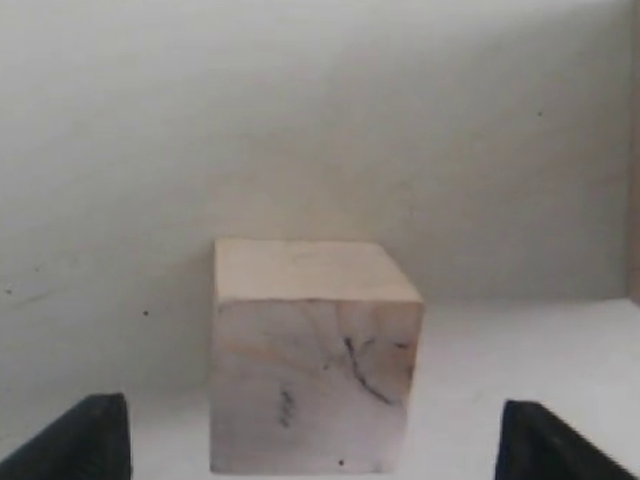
The breadth of the large pale wood cube located at <315, 331> is about 4 cm.
